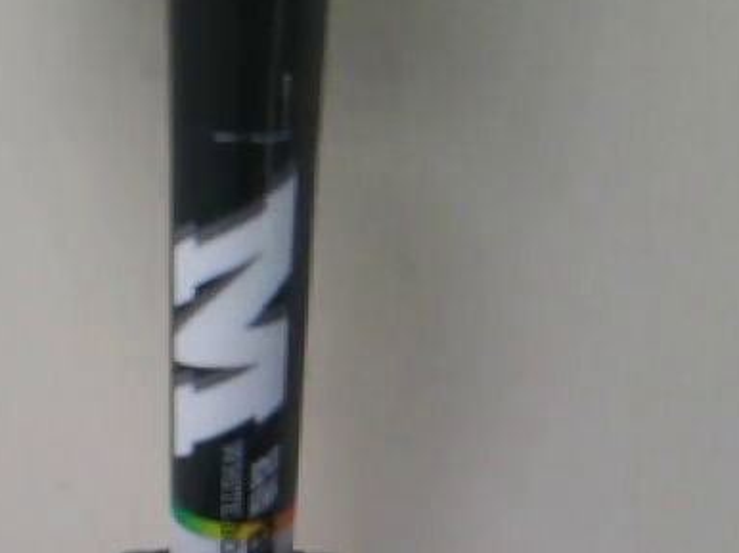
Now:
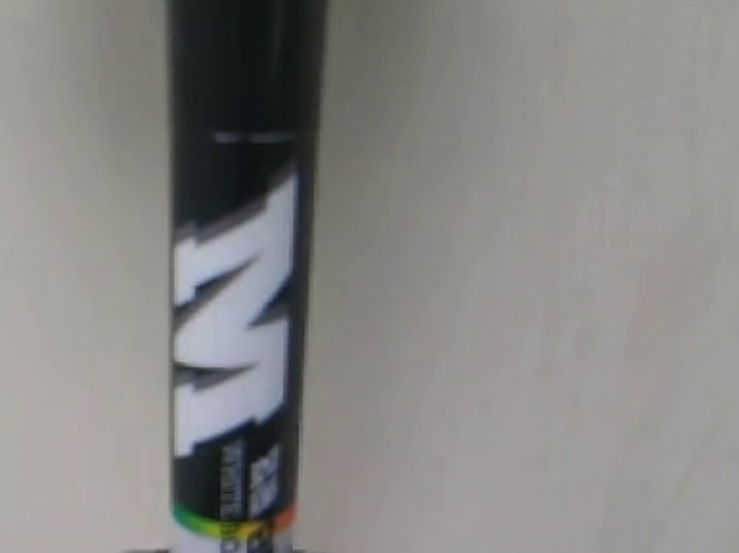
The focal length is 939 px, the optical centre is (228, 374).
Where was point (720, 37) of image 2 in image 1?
out of view
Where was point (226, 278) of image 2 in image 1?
moved
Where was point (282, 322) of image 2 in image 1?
moved
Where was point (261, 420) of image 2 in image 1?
moved
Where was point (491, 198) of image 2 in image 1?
out of view
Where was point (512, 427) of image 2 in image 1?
out of view
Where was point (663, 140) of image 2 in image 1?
out of view
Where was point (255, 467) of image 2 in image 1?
moved
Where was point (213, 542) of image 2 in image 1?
moved
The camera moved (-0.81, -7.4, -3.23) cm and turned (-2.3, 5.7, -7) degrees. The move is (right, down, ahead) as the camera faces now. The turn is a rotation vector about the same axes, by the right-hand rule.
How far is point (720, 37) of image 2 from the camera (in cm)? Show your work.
In image 1: out of view, so can't triangulate
Depth by eye ≈ 11.4 cm
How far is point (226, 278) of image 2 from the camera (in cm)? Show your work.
In image 1: it moved, so can't triangulate
Depth by eye ≈ 8.3 cm
